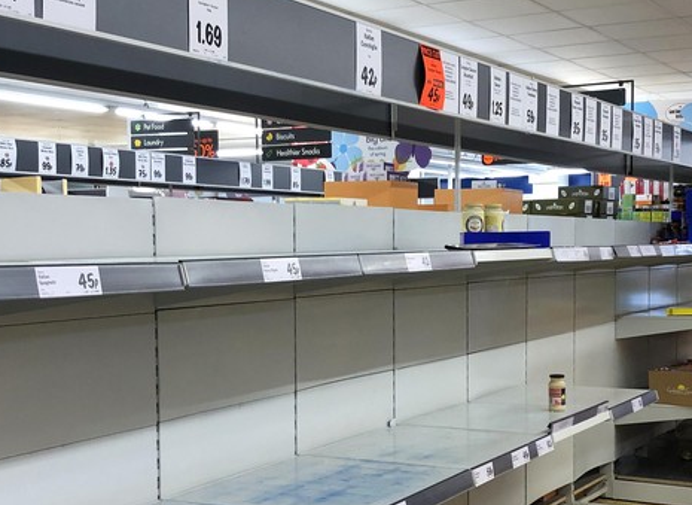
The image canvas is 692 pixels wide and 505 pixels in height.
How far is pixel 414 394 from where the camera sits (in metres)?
4.31

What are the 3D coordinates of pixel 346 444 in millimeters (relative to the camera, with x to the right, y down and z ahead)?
(0, 691, 3726)

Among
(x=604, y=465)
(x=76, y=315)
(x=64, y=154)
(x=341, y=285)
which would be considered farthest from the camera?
(x=64, y=154)

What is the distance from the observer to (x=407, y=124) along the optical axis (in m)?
4.60

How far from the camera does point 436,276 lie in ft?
14.3

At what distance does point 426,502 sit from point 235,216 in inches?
42.5

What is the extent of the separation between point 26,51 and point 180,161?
586 centimetres

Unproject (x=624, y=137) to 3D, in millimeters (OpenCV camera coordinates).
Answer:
(1799, -741, 6684)

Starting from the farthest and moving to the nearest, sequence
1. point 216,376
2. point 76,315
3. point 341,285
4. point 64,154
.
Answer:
point 64,154 > point 341,285 > point 216,376 > point 76,315

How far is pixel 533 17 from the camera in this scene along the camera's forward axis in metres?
8.36

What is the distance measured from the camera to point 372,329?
13.3 ft

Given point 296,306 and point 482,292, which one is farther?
point 482,292

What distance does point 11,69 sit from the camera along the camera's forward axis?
281cm

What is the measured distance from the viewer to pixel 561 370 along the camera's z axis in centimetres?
567

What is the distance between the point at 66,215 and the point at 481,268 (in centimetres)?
173

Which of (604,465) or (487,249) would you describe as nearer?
(487,249)

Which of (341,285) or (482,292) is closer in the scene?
(341,285)

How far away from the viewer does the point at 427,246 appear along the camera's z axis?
4.32 metres

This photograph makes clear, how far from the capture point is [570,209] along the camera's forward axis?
246 inches

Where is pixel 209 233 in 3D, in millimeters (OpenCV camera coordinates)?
(-415, -57, 3220)

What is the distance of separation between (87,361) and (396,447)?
4.26 ft

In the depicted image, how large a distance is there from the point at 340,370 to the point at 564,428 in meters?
0.92

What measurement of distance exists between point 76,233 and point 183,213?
431 mm
